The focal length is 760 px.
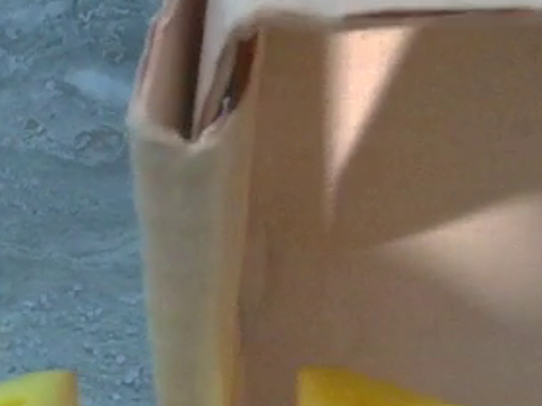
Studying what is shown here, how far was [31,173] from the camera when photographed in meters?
0.305

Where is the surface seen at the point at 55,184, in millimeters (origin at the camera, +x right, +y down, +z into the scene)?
(-88, -7, 304)

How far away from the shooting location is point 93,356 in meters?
0.289

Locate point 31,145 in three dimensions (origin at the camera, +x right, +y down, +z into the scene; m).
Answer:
(-0.100, -0.024, 0.308)

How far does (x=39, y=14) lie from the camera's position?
1.056ft

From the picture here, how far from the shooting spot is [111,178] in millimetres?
305

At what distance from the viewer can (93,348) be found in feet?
0.952

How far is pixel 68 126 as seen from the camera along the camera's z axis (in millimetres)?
310

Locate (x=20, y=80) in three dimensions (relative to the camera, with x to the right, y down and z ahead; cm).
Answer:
(-10.8, -5.3, 31.4)

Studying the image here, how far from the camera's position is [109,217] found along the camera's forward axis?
301 millimetres

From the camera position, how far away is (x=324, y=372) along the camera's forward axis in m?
0.090

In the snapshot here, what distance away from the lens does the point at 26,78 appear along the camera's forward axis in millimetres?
315
